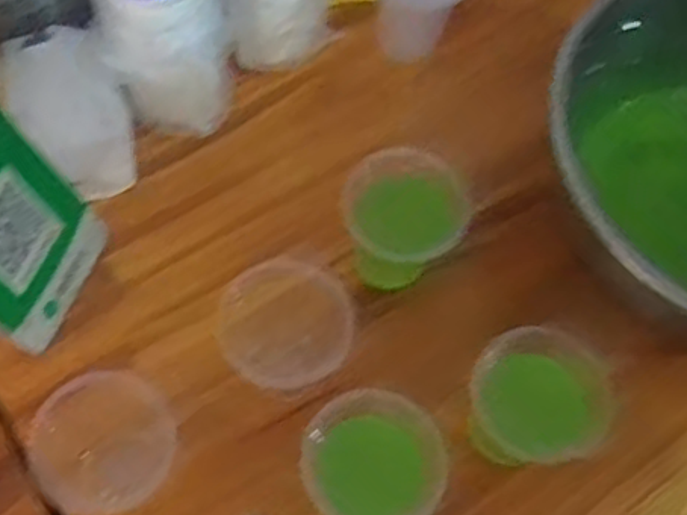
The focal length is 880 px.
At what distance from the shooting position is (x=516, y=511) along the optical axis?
608 millimetres

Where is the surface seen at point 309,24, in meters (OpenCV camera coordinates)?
(-0.028, -0.190, 0.720)

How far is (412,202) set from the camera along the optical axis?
59.9 cm

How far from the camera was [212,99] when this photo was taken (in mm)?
687

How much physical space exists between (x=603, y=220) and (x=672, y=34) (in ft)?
0.739

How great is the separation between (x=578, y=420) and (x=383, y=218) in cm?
18.0

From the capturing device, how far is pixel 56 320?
2.051 ft

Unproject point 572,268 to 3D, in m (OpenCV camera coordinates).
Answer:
(0.172, 0.009, 0.677)

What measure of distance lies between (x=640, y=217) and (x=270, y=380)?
1.173 feet

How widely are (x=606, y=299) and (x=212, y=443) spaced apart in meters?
0.311

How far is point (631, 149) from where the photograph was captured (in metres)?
0.709

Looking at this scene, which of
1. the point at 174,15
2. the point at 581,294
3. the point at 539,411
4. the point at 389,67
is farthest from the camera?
the point at 389,67

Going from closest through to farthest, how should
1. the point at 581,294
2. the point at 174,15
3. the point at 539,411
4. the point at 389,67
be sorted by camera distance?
the point at 539,411 < the point at 174,15 < the point at 581,294 < the point at 389,67

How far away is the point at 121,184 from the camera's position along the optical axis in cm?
67.7

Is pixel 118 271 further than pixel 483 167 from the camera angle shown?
No

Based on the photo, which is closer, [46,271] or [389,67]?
[46,271]

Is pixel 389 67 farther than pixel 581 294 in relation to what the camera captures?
Yes

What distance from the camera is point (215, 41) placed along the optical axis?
2.175 ft

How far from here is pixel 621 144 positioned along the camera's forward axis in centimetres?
71.1

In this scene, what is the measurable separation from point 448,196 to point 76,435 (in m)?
0.299

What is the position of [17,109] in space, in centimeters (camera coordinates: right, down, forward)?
(-23.8, -10.8, 62.7)

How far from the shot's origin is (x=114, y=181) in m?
0.671

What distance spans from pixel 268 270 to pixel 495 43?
38.0cm
